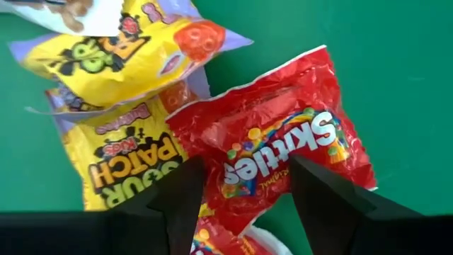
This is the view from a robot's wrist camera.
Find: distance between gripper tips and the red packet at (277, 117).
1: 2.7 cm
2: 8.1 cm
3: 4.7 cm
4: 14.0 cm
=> 1: 2.7 cm
